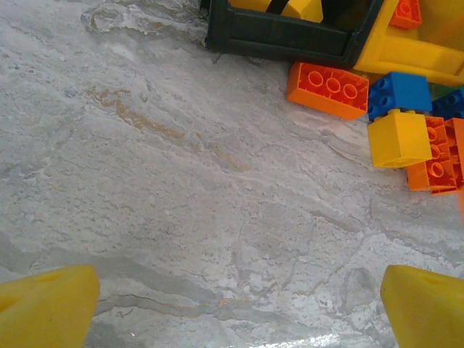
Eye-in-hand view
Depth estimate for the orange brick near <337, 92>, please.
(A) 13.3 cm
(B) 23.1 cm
(B)
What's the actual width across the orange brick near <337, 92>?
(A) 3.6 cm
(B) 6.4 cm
(A)
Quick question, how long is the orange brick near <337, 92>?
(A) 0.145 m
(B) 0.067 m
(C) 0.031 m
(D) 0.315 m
(B)
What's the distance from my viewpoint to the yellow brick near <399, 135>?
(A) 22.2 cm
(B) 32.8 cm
(A)
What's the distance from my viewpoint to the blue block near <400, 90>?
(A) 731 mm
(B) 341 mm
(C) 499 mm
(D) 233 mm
(D)
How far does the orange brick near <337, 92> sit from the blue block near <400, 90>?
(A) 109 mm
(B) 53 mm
(B)
